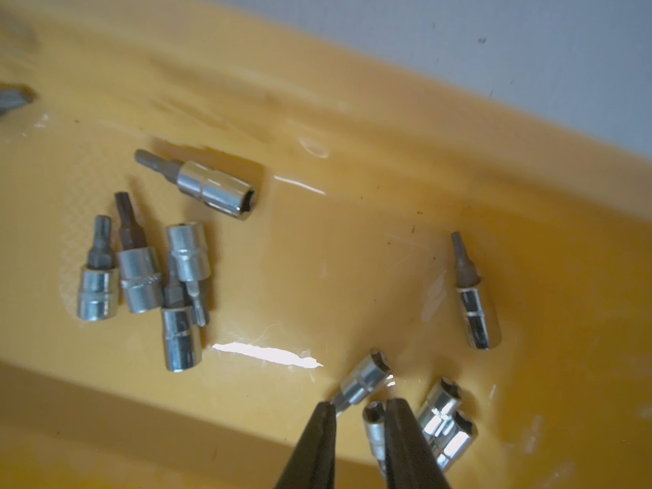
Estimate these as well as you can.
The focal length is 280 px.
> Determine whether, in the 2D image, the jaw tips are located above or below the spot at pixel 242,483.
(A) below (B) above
B
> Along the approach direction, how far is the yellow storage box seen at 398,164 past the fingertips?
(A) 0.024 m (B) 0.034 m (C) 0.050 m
B
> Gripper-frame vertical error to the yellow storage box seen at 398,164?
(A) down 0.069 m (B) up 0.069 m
B
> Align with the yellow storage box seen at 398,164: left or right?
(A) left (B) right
B
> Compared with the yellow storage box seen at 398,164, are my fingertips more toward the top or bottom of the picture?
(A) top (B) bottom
B
